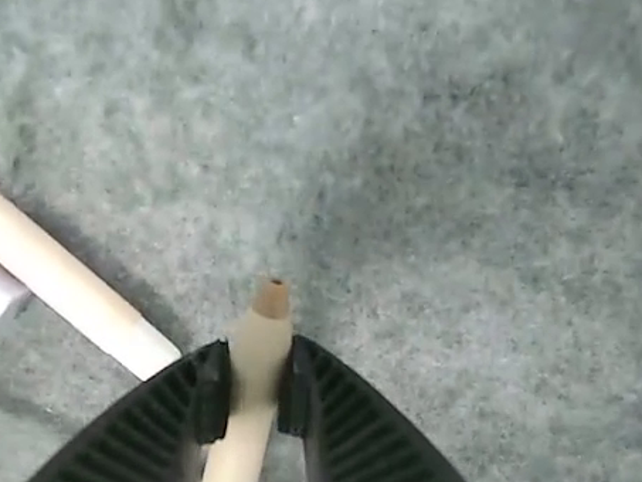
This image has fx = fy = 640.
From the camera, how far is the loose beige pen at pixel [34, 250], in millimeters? 145 mm
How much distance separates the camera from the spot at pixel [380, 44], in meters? 0.141 m
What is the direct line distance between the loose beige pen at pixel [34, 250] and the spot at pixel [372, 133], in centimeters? 8.2 cm
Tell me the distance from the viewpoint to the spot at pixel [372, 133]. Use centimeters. 14.5 cm
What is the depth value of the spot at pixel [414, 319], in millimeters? 153 mm
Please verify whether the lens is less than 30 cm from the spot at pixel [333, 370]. Yes
